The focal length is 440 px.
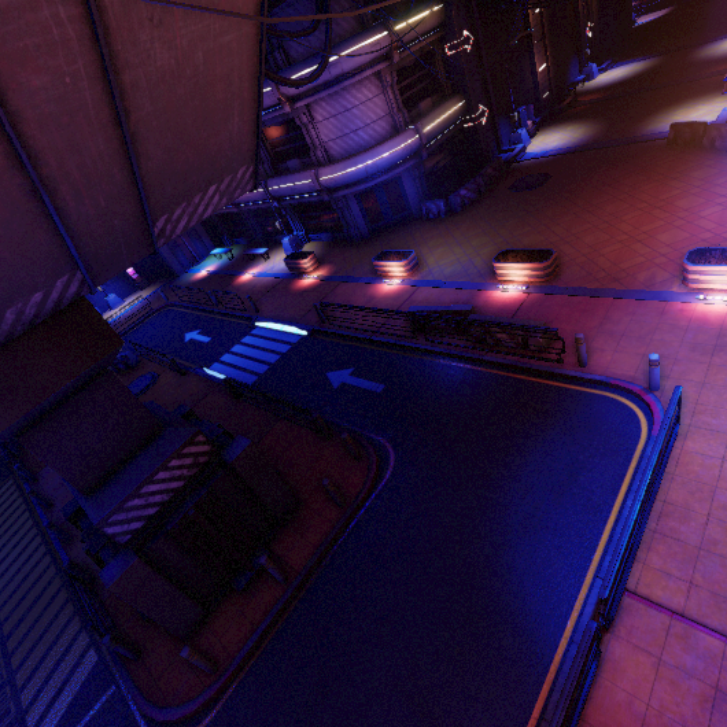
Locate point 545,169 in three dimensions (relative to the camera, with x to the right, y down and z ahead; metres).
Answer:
(10.00, -10.70, 23.69)

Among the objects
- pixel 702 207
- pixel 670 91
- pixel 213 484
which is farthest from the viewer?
pixel 670 91

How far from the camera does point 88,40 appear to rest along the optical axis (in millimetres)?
5215

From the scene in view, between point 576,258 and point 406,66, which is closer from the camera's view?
point 576,258

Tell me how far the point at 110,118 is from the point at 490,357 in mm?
11375

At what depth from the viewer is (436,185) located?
1032 inches

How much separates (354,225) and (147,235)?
59.8ft

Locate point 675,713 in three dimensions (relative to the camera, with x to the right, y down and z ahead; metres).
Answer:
(4.58, 5.13, 6.61)

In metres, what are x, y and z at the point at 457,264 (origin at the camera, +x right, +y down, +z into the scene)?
(4.18, -4.45, 19.32)

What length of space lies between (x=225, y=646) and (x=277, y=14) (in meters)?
24.0

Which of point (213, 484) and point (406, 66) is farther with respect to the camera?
point (406, 66)

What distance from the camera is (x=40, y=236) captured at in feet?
21.6

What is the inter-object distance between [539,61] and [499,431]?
99.1ft

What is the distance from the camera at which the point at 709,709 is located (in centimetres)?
650

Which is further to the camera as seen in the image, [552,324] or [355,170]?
[355,170]

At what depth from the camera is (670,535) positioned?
8326 mm

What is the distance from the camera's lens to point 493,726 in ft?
24.4

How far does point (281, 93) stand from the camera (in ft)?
68.5

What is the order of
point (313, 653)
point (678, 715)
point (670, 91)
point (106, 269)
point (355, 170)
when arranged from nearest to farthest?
point (678, 715), point (106, 269), point (313, 653), point (355, 170), point (670, 91)

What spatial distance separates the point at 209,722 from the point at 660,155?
2615 cm

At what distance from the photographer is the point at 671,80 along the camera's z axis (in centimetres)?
2694

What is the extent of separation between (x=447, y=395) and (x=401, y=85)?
18.0 metres

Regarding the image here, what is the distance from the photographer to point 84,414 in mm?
8947
